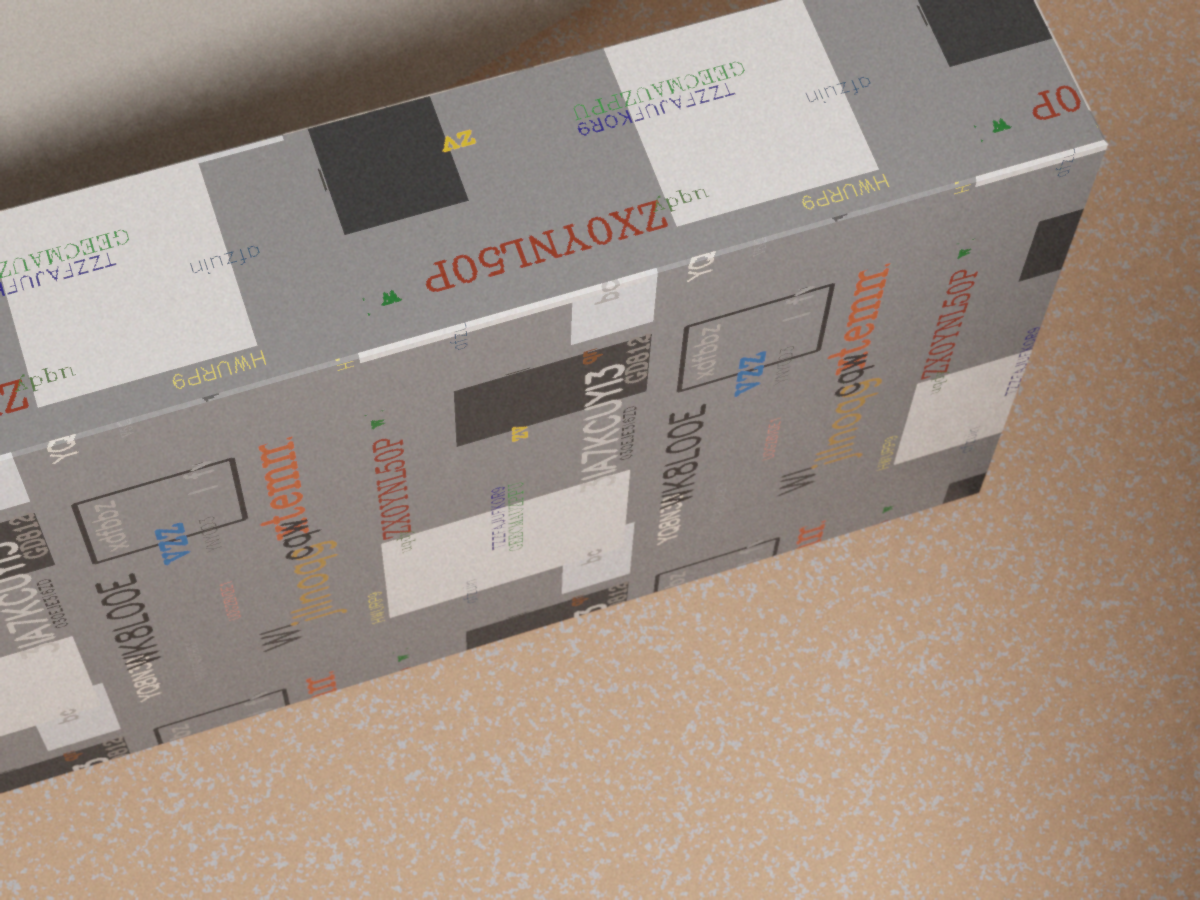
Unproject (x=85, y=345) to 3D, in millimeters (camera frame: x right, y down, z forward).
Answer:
(-103, -21, 529)

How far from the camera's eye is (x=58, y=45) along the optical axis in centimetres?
63.4

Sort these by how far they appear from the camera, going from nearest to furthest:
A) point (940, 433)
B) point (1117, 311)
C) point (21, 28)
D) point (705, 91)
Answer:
point (705, 91) < point (21, 28) < point (940, 433) < point (1117, 311)

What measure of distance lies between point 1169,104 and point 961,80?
229mm

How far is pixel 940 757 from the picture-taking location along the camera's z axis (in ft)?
2.235

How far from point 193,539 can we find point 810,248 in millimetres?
149

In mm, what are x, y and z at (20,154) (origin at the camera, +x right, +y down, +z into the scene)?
(-145, -74, 659)

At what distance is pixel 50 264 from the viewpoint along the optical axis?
21.14 inches

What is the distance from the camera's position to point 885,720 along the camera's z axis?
68.5 centimetres

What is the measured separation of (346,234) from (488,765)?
0.186 metres

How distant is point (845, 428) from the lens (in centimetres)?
64.4

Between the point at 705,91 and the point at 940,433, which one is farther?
the point at 940,433

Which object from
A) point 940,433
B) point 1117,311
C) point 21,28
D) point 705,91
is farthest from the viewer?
point 1117,311

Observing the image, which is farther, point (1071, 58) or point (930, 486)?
point (1071, 58)

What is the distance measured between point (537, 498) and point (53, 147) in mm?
158

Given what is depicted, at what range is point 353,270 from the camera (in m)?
0.538

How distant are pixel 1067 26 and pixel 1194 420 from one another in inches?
5.24

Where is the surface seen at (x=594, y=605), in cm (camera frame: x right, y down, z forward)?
(-0.1, 4.1, 69.2)

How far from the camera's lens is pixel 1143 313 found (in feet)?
2.431

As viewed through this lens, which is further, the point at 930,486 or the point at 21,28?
the point at 930,486

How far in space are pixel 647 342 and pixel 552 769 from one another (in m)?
0.154

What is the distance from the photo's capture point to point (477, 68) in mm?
771

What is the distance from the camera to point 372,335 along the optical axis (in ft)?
1.745
